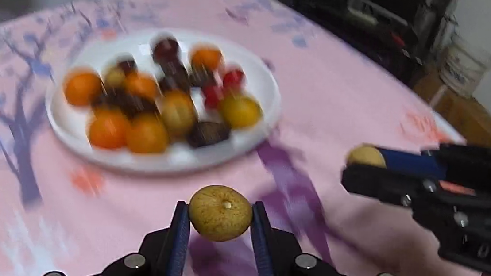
Q: width of the small tan fruit @ (221, 214) in inches? A rough figure will do.
A: 1 in
Q: Could you figure out which of the white plate @ (68, 120) and the small tan fruit @ (221, 214) is farther away?
1: the white plate 2: the small tan fruit
A: 1
Q: Distance from the white plate @ (68, 120) to the small tan fruit @ (221, 214)?
1: 8 in 2: 16 in
A: 1
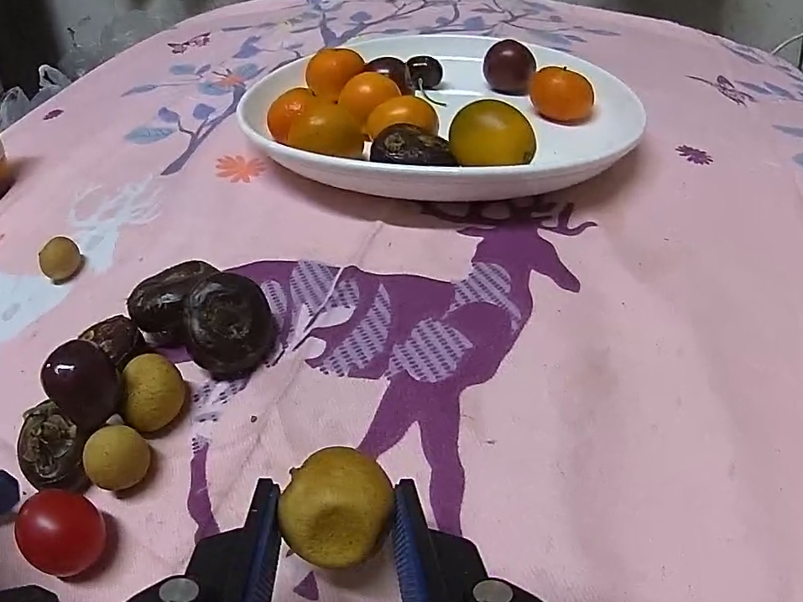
Q: Could you figure out which of the dark wrinkled fruit @ (229, 321) and the orange @ (560, 94) is farther away?
1: the orange 2: the dark wrinkled fruit
A: 1
Q: Distance from the orange @ (560, 94) to the dark wrinkled fruit @ (229, 321)?
1: 6 in 2: 10 in 3: 3 in 4: 2 in
A: 2
